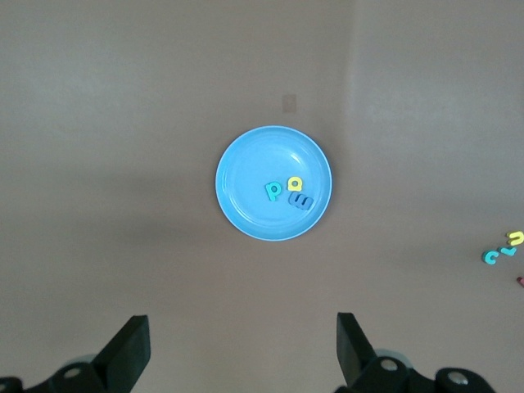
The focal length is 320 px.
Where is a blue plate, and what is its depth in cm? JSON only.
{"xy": [263, 202], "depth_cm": 56.6}
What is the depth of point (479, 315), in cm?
60.4
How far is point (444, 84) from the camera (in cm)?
52.5
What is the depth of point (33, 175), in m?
0.569
